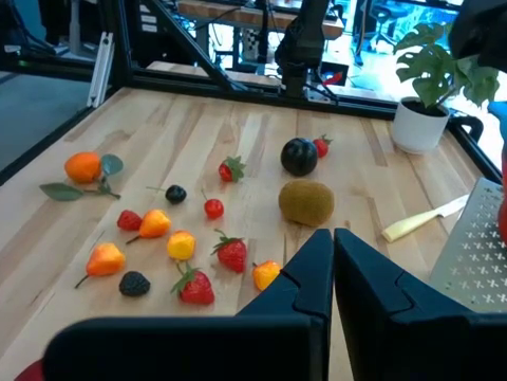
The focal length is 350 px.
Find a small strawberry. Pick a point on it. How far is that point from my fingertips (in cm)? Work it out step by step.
Where the fingertips would meet: pixel (339, 246), depth ≈ 10.9 cm
Small strawberry: pixel (229, 249), depth ≈ 36.7 cm
Ahead = object depth − fingertip depth = 36.7 − 10.9 = 25.8 cm
Right of the fingertips ≈ -9.2 cm
Down from the fingertips ≈ 4.7 cm
Distance = √(ahead² + right² + down²) = √(25.8² + (-9.2)² + 4.7²) = 27.8 cm
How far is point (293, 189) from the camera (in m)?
0.44
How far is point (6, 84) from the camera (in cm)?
247.1
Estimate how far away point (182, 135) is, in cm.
59.4
